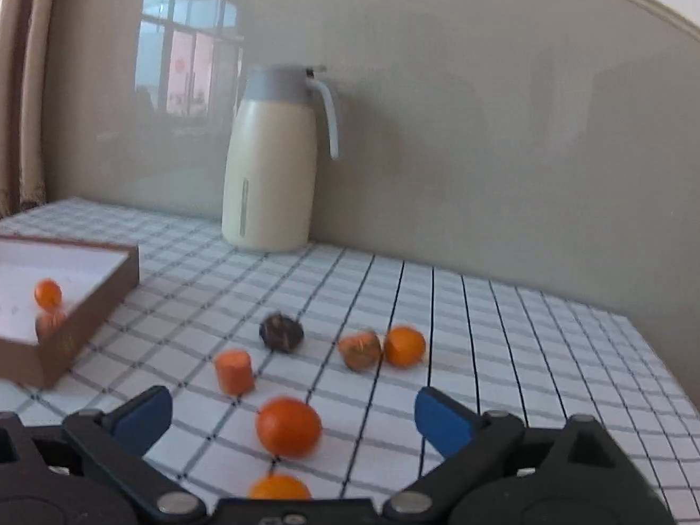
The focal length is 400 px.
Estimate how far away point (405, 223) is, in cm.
59.4
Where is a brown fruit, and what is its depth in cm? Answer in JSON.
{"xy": [360, 350], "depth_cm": 32.7}
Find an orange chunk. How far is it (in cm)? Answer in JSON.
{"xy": [233, 371], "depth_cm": 28.8}
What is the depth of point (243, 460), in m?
0.24
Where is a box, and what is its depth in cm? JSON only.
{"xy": [57, 345], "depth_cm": 26.7}
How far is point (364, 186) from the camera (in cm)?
59.2
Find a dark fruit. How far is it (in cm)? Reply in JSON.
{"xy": [281, 333], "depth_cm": 34.5}
